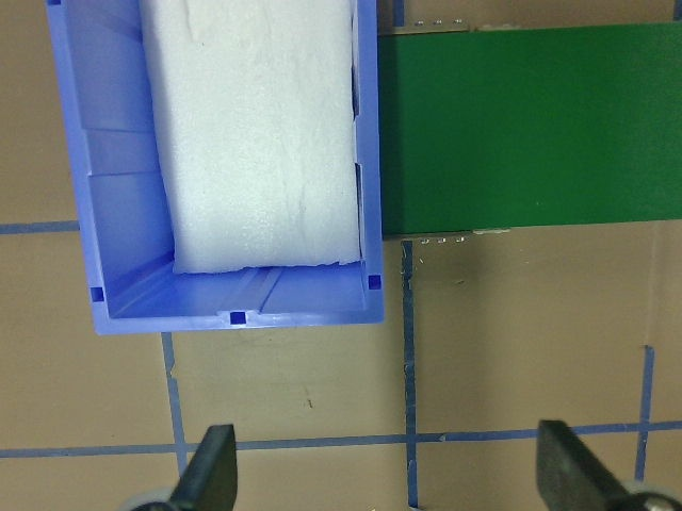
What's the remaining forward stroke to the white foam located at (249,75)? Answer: 27 cm
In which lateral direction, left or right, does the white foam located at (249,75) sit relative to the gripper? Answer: Left
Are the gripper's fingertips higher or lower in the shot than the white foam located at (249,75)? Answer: Lower
